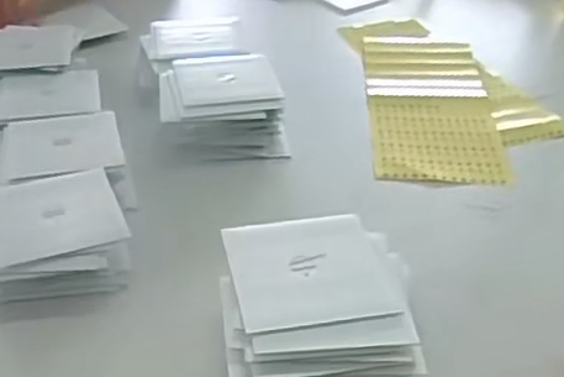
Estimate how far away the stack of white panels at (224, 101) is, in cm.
68.7
